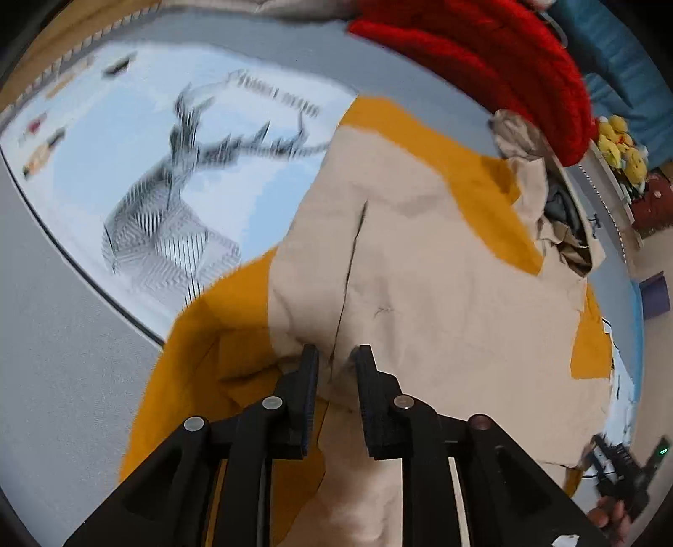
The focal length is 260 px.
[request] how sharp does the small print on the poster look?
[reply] it's soft and blurry, so the letters are hard to read.
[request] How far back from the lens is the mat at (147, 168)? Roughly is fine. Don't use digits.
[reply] sixteen centimetres
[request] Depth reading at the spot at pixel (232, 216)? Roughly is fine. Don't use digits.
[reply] seventeen centimetres
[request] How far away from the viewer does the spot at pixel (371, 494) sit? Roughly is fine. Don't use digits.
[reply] twelve centimetres
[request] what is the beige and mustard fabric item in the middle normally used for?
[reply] it looks like a piece of clothing, so it's normally used for wearing.
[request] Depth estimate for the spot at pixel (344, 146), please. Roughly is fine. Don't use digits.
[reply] seventeen centimetres
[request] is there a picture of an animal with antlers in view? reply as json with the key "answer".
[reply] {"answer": "yes"}
